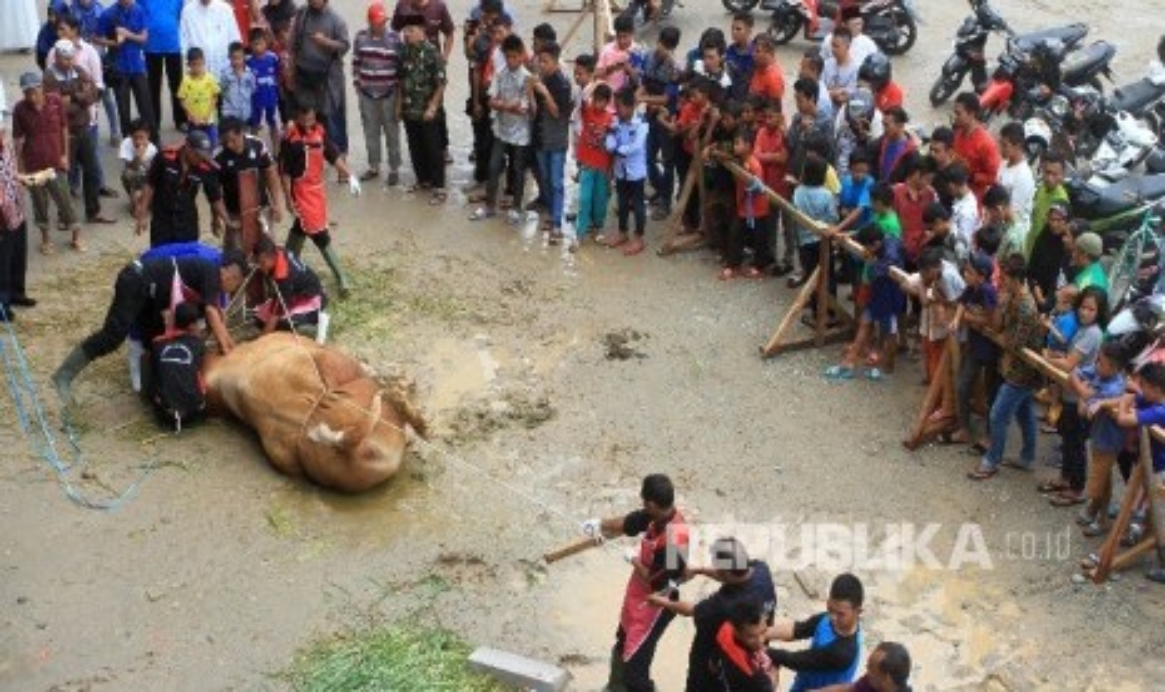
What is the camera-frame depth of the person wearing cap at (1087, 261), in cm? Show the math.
Opposite edges: (1089, 230), (1089, 287)
Physical span across the view ≈ 35.0 cm
Span in pixels = 287 − 230 = 57 px
Focal length ≈ 1470 px
Distance = focal length × physical span / span in pixels = 1470 × 35.0 / 57 = 902.6 cm
